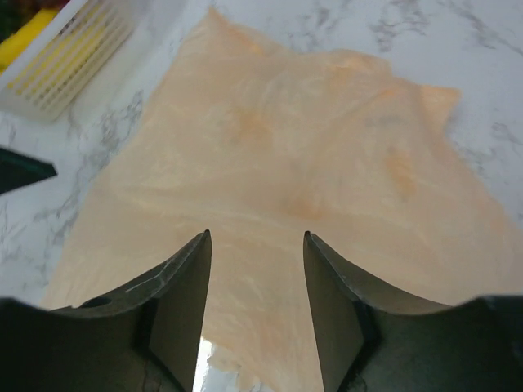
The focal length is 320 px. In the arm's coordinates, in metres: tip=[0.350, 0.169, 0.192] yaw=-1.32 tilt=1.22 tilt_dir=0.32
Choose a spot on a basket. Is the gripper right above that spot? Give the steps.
Basket: at (51, 71)
Where the gripper would land: (292, 279)
Error right in the image ~ -0.278 m
Error up in the image ~ 0.250 m
Image right, in the arm's axes = (cos(yaw), sin(yaw)) = (cos(-1.32), sin(-1.32)) = (0.248, -0.969)
Image up, in the arm's axes = (-sin(yaw), cos(yaw)) = (0.969, 0.248)
Move = error right * image right + error up * image up = -0.278 * (0.248, -0.969) + 0.250 * (0.969, 0.248) = (0.173, 0.331) m
Target = tip + move = (0.350, 0.169) + (0.173, 0.331) = (0.523, 0.500) m
Length of the move = sqrt(0.173**2 + 0.331**2) = 0.373 m
Lined up (within 0.02 m)? 0.373 >= 0.02, so no
